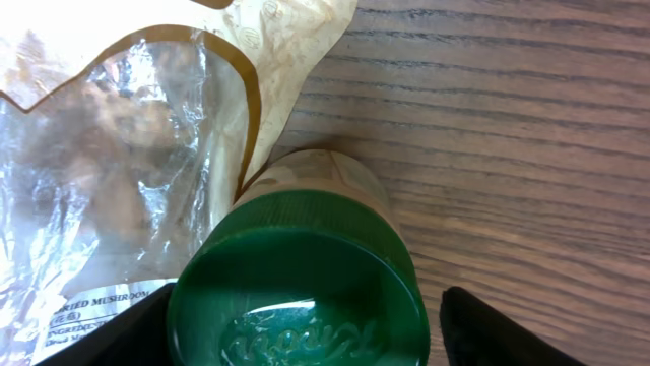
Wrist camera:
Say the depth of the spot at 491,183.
15.2 cm.

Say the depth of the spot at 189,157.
11.8 cm.

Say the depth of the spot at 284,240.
7.3 cm.

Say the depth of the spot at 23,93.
10.4 cm.

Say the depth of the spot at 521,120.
14.3 cm.

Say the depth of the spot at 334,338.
8.1 cm.

